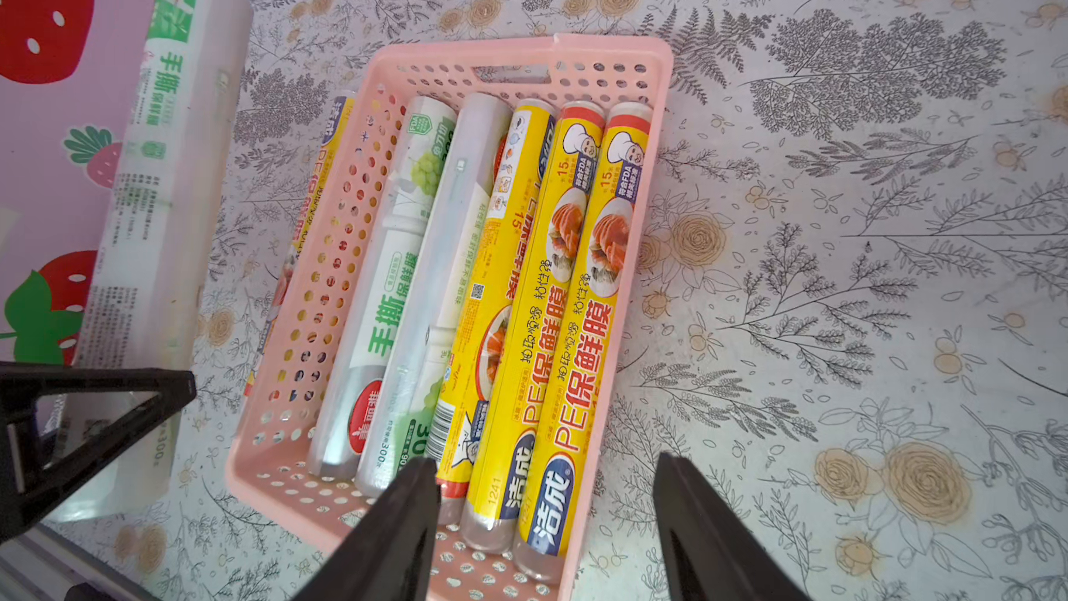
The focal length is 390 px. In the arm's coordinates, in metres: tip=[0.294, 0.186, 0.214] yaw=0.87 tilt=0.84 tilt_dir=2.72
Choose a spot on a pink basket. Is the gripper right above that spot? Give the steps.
Pink basket: at (558, 69)
Spot straight below the gripper: (628, 435)
Error right in the picture ≈ -0.030 m
Error up in the picture ≈ 0.245 m
Picture right, in the arm's axes = (cos(yaw), sin(yaw)) = (cos(0.87), sin(0.87)) = (0.645, 0.764)
Picture up, in the arm's axes = (-sin(yaw), cos(yaw)) = (-0.764, 0.645)
Move = error right · picture right + error up · picture up = -0.030 · (0.645, 0.764) + 0.245 · (-0.764, 0.645) = (-0.207, 0.135) m
Target = tip + move = (0.294, 0.186) + (-0.207, 0.135) = (0.087, 0.321) m
Distance to move = √((-0.207)² + 0.135²) = 0.247 m
Lined up (within 0.02 m)? 0.247 ≥ 0.02, so no
